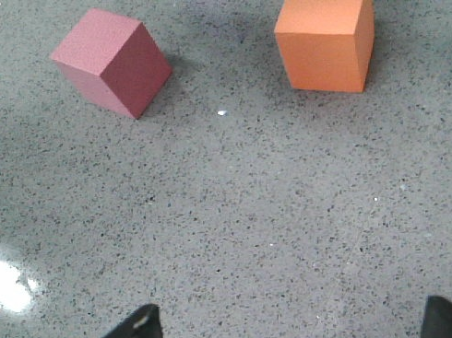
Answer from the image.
(1) To tow the orange cube seen at <325, 36> over to the pink-red cube seen at <110, 57>, which way should the robot drag it, left or right?
Solution: Left
(2) If you cropped inward from the right edge of this photo, which would be cut off first, the pink-red cube seen at <110, 57> or the orange cube seen at <325, 36>?
Solution: The orange cube
